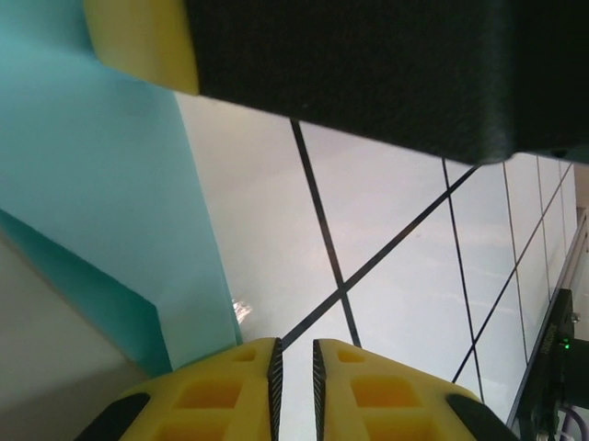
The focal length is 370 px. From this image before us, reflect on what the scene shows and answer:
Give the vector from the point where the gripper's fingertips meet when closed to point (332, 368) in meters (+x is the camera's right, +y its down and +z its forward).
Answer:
(0.007, -0.005, -0.021)

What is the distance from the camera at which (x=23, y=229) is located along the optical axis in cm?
6.5

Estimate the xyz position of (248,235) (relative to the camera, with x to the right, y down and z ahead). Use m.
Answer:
(-0.012, 0.004, 0.100)

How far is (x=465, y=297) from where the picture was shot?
213 mm

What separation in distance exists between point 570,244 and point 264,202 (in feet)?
1.681

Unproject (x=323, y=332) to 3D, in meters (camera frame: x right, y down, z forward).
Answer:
(0.010, 0.037, 0.123)

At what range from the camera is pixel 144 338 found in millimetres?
80

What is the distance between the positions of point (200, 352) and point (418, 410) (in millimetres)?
53

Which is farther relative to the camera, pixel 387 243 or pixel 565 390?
pixel 565 390

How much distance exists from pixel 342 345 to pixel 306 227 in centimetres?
4.3

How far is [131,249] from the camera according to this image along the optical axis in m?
0.078

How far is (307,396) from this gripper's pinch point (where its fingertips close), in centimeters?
3.3

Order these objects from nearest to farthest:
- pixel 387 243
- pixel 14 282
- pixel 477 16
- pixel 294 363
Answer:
pixel 477 16 < pixel 14 282 < pixel 294 363 < pixel 387 243

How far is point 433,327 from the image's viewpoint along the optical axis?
0.601 ft

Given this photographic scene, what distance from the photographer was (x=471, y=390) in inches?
8.74

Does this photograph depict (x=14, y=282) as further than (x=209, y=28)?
Yes

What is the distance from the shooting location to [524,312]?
1.005 feet

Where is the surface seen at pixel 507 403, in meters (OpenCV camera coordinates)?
(0.165, 0.139, 0.277)

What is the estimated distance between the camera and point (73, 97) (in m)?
0.070

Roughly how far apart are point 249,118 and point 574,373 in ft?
1.293

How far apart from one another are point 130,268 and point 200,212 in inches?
0.83

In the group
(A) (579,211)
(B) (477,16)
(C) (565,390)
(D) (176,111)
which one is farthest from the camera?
(A) (579,211)

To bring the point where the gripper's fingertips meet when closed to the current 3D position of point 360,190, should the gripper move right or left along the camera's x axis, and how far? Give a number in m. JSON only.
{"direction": "right", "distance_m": 0.024}

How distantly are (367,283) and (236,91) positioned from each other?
113 millimetres

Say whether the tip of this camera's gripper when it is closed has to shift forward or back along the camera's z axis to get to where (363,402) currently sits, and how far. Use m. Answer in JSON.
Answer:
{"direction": "back", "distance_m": 0.023}

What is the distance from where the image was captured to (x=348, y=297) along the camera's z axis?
133 millimetres
